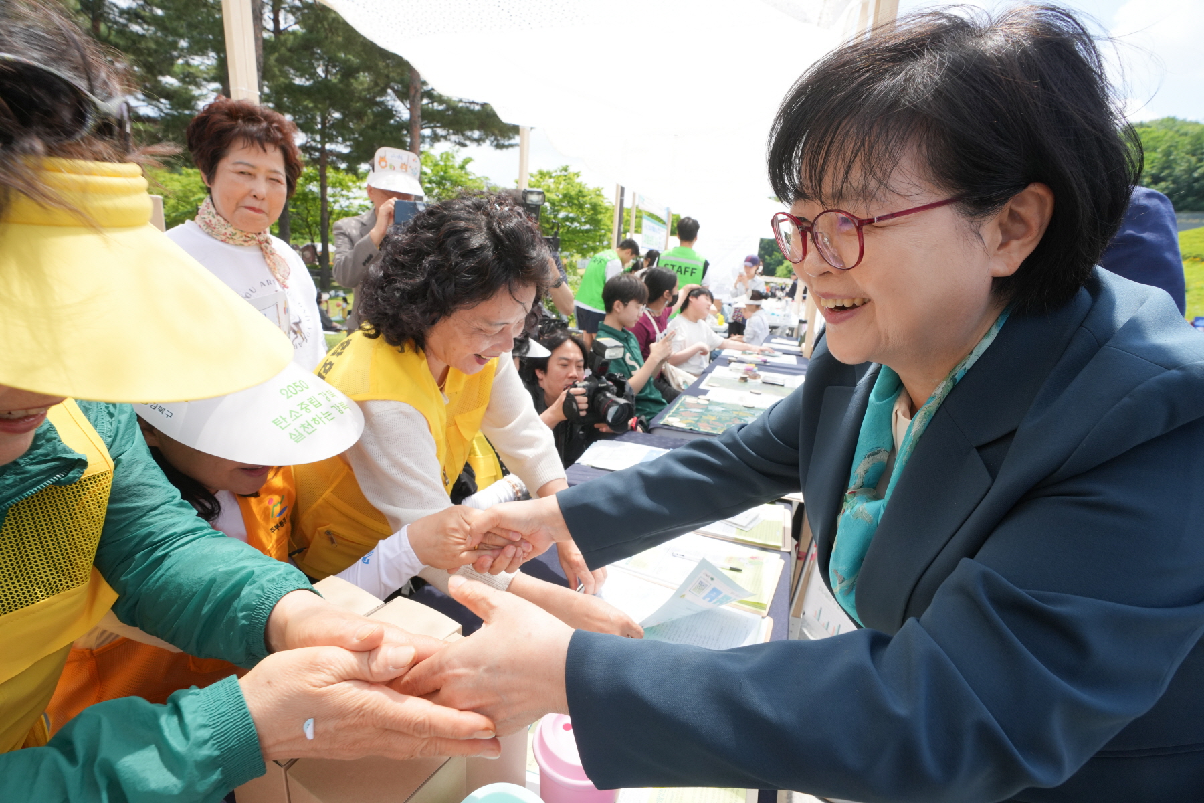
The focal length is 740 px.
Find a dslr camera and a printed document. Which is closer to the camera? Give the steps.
Dslr camera: pixel (602, 390), depth ≈ 221.7 cm
Printed document: pixel (618, 454), depth ≈ 197.2 cm
Comparison: 197.2 < 221.7
Closer to the camera: printed document
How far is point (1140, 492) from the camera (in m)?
0.69
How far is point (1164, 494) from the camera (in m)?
0.69
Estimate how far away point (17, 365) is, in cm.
55.9
